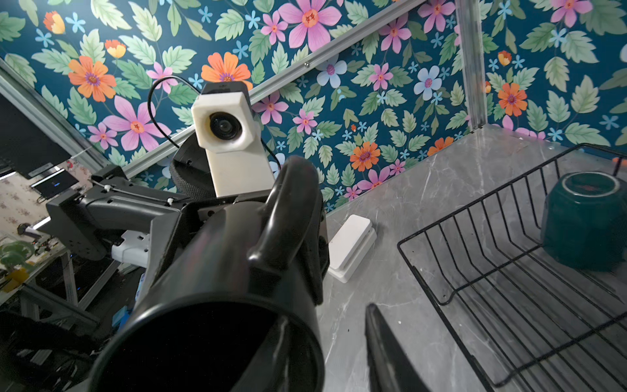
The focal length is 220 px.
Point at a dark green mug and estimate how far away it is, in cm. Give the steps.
Position in the image: (584, 219)
Opposite edges: (584, 171), (584, 269)
Size in pixels = 269 − 171 = 98 px
Actual size ≈ 12.7 cm
Distance = focal length × actual size / size in pixels = 220 × 12.7 / 98 = 28.5 cm
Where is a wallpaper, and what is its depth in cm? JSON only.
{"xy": [556, 70], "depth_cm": 46.5}
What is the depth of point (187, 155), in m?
0.229
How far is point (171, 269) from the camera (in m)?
0.085
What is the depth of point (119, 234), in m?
0.343
